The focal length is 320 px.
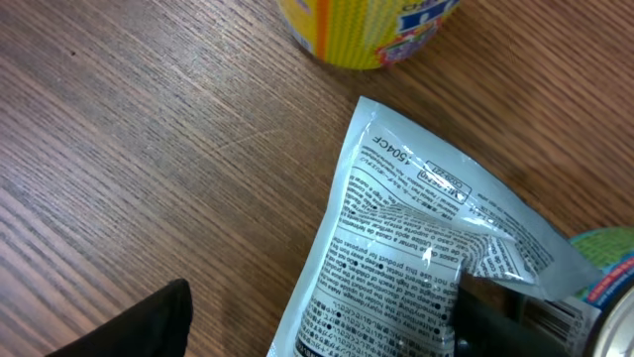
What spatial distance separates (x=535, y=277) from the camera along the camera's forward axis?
9.2cm

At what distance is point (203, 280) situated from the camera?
116 millimetres

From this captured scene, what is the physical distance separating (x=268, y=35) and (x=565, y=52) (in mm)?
106

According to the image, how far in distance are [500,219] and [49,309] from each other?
15.9 cm

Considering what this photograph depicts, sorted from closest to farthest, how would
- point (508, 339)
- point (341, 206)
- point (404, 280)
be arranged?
1. point (508, 339)
2. point (404, 280)
3. point (341, 206)

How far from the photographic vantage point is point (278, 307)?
0.116m

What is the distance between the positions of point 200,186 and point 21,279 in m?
0.075

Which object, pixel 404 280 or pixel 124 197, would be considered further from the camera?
pixel 124 197

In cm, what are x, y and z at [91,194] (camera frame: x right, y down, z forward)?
(-8.1, 0.6, 11.7)

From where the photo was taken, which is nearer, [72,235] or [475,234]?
[475,234]

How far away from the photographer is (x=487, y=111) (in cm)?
11.4

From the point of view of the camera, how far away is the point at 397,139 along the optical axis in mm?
105

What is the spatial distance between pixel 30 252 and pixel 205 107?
84 mm

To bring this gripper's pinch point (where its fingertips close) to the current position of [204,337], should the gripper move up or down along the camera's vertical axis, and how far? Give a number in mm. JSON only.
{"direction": "down", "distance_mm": 24}

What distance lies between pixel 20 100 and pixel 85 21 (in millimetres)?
38

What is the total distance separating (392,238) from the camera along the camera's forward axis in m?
0.091

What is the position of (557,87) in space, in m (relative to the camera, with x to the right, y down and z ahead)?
(0.087, -0.032, 0.114)

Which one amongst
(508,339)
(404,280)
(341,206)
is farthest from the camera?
(341,206)

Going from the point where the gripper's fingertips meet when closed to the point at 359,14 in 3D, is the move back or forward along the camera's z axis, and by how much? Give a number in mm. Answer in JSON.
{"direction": "back", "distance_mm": 25}

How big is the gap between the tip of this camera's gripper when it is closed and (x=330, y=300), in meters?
0.005

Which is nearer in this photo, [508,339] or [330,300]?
[508,339]

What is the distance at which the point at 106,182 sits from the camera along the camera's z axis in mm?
116

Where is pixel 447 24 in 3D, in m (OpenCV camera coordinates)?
(0.048, -0.055, 0.114)

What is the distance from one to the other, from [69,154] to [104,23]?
4.9cm

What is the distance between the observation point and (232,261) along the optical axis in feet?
0.381

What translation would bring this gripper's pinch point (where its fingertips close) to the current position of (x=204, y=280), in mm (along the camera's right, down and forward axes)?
(-40, 2, 21)

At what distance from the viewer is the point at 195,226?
11.6cm
